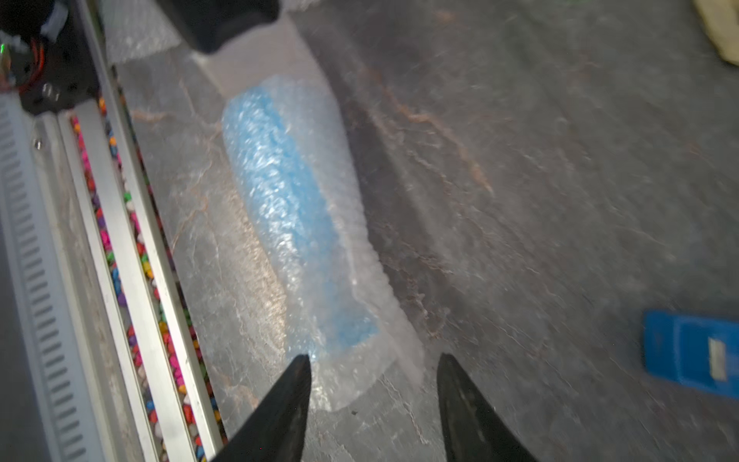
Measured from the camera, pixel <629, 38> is 272 mm away.
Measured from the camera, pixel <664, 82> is 264 mm away.
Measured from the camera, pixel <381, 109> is 263 mm away.
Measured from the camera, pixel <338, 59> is 272 mm away.
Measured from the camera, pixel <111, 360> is 234 mm away.
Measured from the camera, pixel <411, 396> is 224 mm away.
